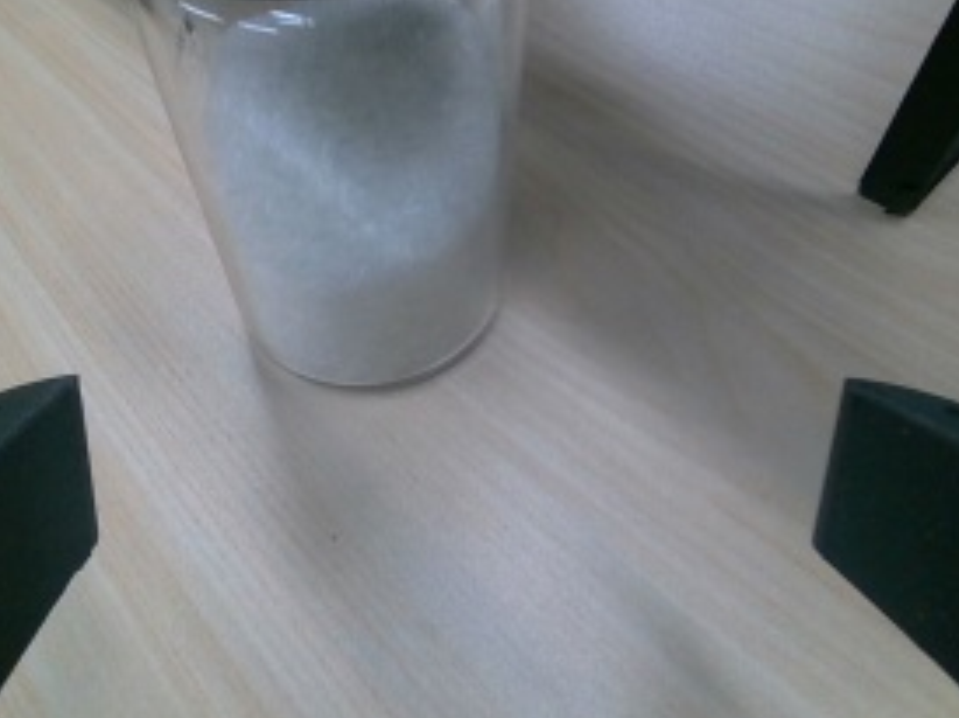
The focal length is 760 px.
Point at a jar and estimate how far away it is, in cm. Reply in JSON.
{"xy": [334, 162], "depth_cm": 11.3}
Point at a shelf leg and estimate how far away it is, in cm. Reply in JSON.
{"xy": [957, 78], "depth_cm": 15.1}
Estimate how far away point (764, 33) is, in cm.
22.9
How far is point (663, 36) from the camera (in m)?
0.23
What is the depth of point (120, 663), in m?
0.12
